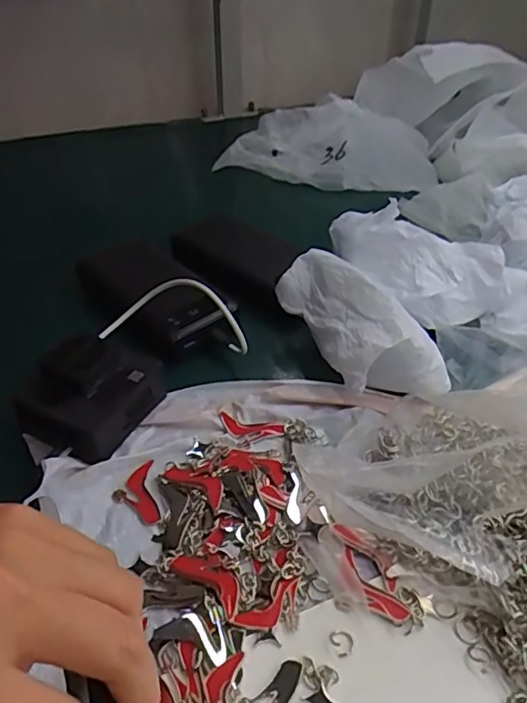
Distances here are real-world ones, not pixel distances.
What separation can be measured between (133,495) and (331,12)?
0.843 meters

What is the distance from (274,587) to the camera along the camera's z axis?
0.971 ft

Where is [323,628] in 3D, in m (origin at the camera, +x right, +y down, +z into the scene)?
(0.030, 0.140, 0.284)

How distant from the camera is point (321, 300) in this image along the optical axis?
42.2 centimetres

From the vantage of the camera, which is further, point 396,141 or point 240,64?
point 240,64

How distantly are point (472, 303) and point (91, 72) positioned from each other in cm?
64.0

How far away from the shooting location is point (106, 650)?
0.539 ft

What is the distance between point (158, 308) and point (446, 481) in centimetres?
23.9

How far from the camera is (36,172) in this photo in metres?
0.817

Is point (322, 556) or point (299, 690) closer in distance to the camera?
point (299, 690)

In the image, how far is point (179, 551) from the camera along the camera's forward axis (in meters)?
0.314

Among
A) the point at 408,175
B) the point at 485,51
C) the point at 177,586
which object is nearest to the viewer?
the point at 177,586

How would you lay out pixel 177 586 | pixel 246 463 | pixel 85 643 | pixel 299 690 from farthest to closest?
pixel 246 463, pixel 177 586, pixel 299 690, pixel 85 643

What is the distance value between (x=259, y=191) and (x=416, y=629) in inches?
21.94

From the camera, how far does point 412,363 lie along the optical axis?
369 millimetres

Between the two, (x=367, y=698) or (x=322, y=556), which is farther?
(x=322, y=556)

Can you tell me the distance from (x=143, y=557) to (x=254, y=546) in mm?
63

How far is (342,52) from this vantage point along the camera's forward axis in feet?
3.074

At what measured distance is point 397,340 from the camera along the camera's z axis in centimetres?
35.3

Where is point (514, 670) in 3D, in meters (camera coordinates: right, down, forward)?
(0.118, 0.150, 0.265)

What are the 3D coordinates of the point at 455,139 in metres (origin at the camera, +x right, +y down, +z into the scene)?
(0.233, -0.259, 0.690)

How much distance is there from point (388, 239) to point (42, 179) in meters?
0.579

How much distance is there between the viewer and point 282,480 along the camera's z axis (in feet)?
1.145
